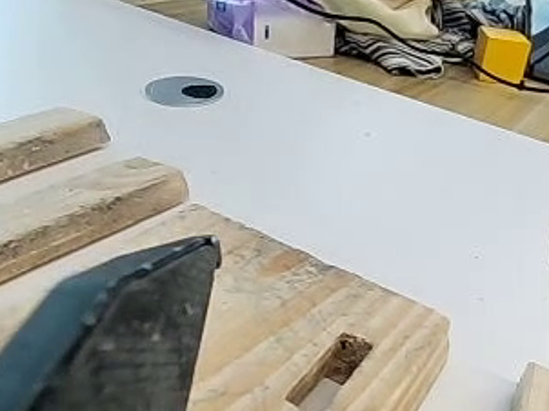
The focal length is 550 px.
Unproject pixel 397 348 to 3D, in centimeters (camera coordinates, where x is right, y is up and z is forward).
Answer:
(4.3, -5.1, 19.0)

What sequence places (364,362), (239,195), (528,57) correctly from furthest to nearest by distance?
(528,57) → (239,195) → (364,362)

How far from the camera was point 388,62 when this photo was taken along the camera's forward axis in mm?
586

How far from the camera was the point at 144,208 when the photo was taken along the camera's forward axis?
12.14 inches

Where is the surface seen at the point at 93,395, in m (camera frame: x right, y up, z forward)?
(-0.020, -0.022, 0.068)

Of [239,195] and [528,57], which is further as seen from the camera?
[528,57]

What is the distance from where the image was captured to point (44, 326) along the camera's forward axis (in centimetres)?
7.0

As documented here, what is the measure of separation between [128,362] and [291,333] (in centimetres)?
12.7

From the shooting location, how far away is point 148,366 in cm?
8.1

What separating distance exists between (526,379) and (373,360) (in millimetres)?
57

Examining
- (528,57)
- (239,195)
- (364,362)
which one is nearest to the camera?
(364,362)

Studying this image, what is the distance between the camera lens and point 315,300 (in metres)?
0.21

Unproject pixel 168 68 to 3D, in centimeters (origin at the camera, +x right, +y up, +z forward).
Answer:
(-9.1, 12.2, 52.6)

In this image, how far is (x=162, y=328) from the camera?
8.6 cm

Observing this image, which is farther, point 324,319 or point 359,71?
point 359,71

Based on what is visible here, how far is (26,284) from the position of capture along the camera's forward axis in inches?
10.41

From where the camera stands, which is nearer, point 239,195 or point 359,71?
point 239,195

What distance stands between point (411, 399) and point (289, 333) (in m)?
0.05

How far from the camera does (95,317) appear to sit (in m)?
0.07

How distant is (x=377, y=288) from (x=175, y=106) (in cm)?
28.6

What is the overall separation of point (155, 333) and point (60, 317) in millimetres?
15

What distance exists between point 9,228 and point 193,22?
472 millimetres

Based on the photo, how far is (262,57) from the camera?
0.56m
